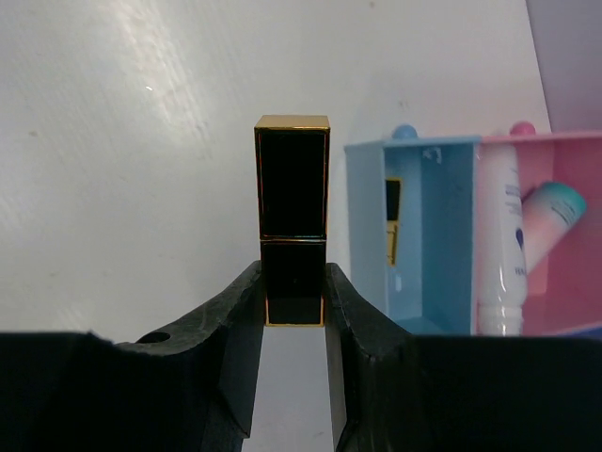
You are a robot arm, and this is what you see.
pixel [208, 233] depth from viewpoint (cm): 29.2
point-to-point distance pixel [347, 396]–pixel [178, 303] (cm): 26.9
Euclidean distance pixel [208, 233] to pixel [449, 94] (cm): 24.0
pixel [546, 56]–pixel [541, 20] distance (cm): 3.2
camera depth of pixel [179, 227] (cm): 28.5
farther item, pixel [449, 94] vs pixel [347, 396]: pixel [449, 94]
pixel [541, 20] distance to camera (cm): 32.6
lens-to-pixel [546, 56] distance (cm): 33.5
